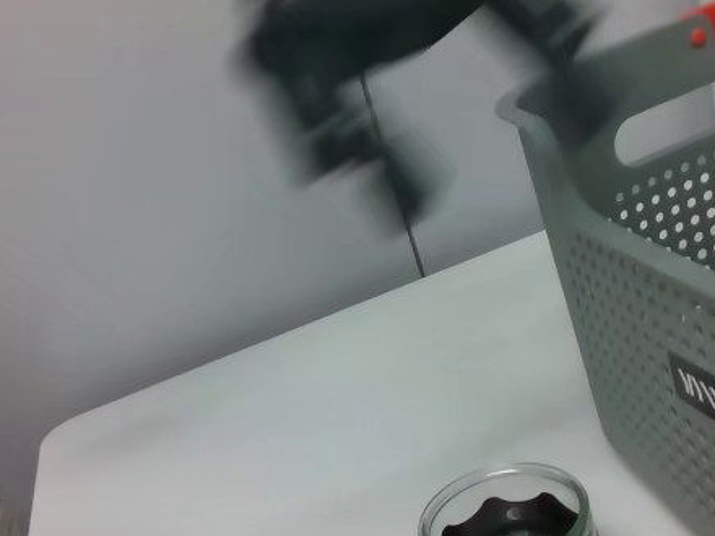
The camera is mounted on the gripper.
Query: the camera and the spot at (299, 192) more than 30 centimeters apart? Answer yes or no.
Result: Yes.
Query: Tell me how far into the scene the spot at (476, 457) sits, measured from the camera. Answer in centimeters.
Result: 54.5
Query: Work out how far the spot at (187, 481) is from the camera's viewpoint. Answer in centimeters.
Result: 62.0
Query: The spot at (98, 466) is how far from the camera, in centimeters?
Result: 67.7
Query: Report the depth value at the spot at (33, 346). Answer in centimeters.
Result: 77.4
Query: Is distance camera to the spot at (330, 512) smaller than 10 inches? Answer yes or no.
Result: No.
